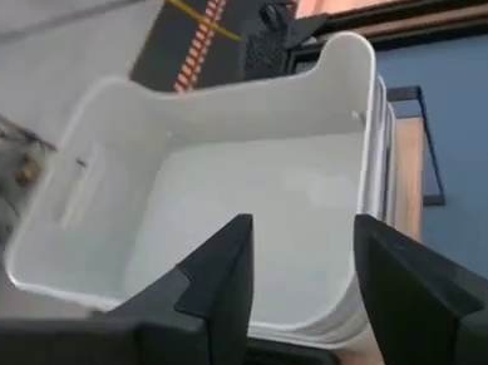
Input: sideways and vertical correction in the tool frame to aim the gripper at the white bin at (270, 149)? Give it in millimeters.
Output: It's 10 mm left and 53 mm down.
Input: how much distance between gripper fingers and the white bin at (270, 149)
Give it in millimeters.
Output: I'd put it at 233 mm.
